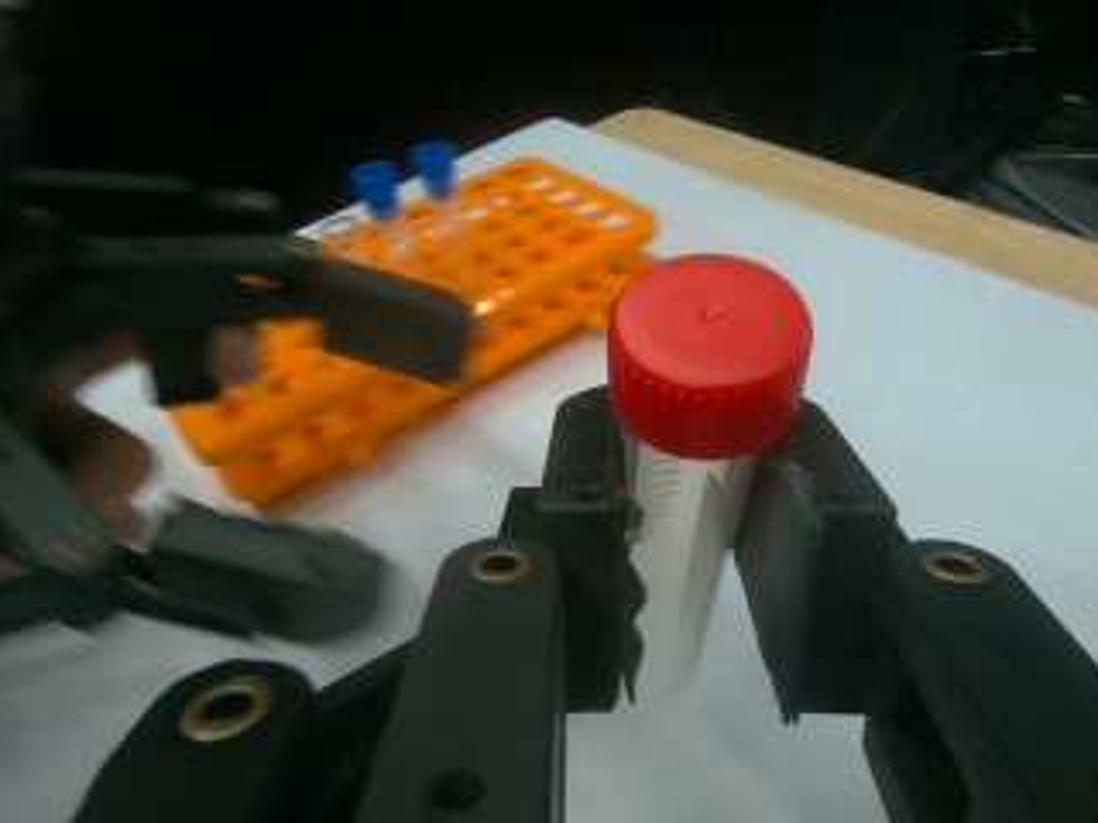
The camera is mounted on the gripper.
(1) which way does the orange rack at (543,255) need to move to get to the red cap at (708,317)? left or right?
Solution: Right.
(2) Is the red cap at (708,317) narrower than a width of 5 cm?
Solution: Yes.
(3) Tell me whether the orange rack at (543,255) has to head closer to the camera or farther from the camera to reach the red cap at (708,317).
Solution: Closer.
